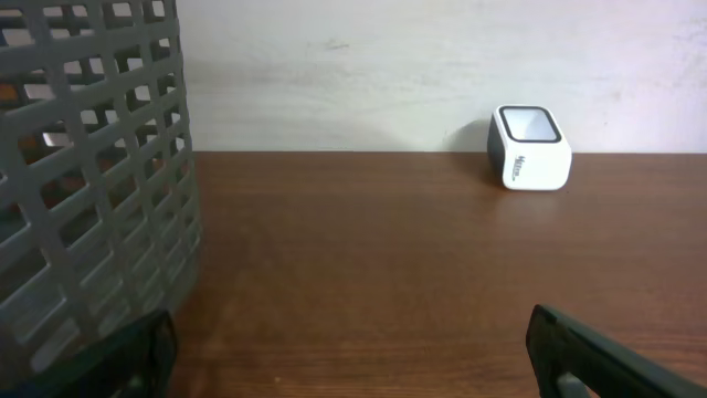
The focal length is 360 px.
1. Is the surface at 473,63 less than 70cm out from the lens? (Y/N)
Y
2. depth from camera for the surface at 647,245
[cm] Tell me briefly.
The surface at 647,245 appears at a camera distance of 39.9cm.
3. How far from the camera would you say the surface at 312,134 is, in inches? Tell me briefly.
From the lens, the surface at 312,134 is about 24.3in away.
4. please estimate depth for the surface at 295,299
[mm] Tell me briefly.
From where the picture was taken, the surface at 295,299 is about 331mm away.
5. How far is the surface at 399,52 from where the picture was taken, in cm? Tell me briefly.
Relative to the camera, the surface at 399,52 sits at a depth of 54.9cm.
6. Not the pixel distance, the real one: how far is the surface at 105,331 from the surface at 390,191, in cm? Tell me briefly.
The actual distance between the surface at 105,331 and the surface at 390,191 is close to 36.7cm.
